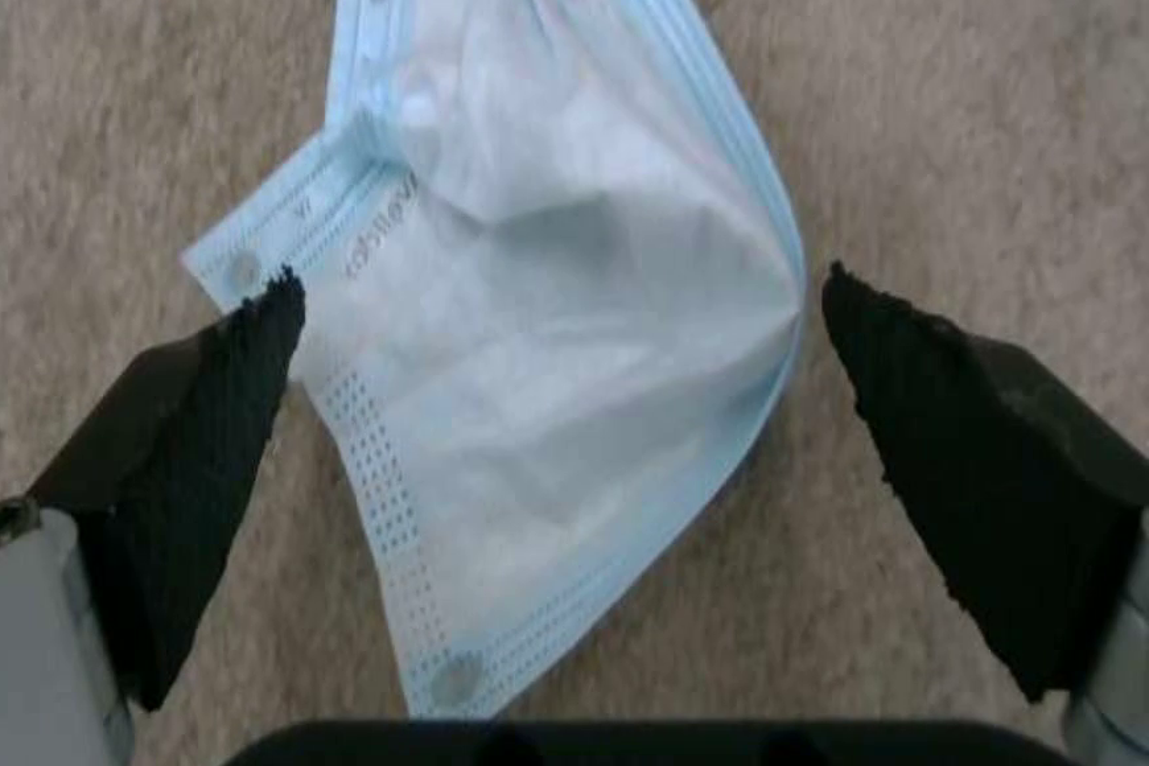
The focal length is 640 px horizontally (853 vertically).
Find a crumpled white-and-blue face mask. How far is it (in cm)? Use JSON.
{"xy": [543, 329], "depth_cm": 13.2}
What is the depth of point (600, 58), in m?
0.147
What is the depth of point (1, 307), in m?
0.146
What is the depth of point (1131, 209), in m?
0.146
